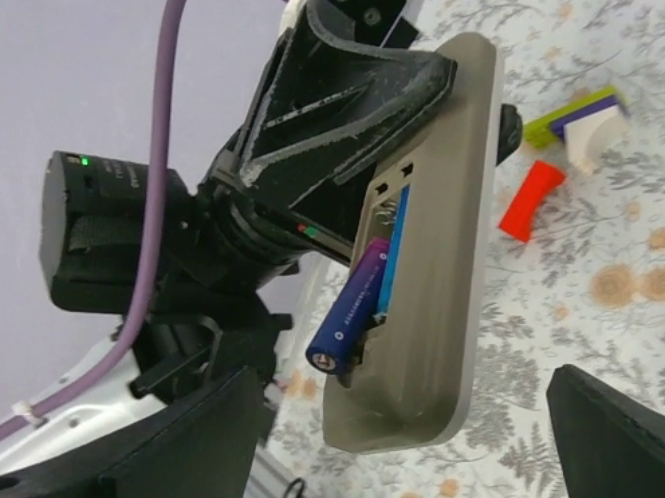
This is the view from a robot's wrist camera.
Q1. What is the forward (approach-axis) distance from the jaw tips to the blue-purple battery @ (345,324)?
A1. Approx. 0.9 cm

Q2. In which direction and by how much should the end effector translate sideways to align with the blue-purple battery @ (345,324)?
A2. Left: 1.5 cm

